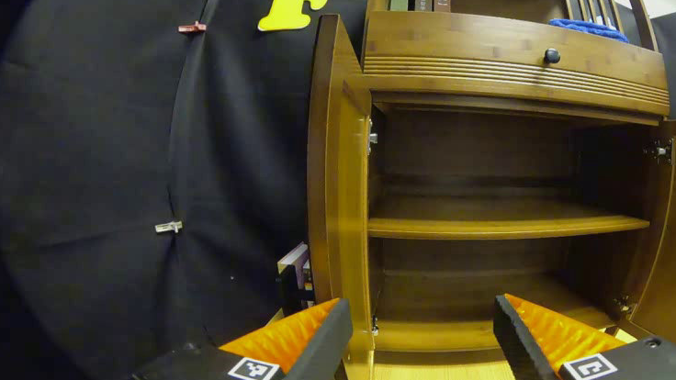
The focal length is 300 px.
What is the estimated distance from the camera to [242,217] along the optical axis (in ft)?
3.19

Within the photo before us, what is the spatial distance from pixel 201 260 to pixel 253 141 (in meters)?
0.52

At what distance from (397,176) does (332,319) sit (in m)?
0.66

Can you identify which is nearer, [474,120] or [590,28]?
[590,28]

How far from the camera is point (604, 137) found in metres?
0.47

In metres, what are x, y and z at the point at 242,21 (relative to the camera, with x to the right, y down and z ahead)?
(-0.388, -0.646, 0.854)

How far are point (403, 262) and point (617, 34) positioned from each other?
34.07 inches

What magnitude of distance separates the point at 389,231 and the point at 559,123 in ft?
2.09

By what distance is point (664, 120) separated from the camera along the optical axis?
10.11 inches

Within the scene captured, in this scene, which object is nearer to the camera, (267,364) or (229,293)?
(267,364)

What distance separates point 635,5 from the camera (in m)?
0.24

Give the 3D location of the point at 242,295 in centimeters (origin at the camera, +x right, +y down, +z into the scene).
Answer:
(-39.0, 45.2, 102.9)

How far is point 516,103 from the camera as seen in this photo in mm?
360

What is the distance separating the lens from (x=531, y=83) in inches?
13.48

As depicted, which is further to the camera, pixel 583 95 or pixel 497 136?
pixel 497 136

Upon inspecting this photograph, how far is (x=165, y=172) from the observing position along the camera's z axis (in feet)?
2.85

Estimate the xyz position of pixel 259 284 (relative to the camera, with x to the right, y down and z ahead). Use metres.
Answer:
(-0.310, 0.393, 1.027)

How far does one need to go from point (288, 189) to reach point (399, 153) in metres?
0.39

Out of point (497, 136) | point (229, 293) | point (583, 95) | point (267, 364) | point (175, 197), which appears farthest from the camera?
point (229, 293)

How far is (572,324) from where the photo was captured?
83mm

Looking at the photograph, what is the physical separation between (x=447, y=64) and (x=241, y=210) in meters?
0.82

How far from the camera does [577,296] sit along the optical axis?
0.54m

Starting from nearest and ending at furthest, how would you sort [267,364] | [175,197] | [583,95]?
1. [267,364]
2. [583,95]
3. [175,197]
